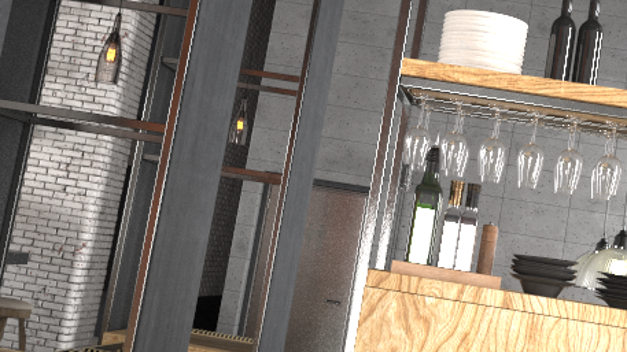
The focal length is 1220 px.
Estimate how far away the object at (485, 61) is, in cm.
480.5
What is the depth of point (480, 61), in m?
4.78
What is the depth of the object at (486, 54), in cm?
480.9
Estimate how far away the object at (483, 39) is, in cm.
481.6
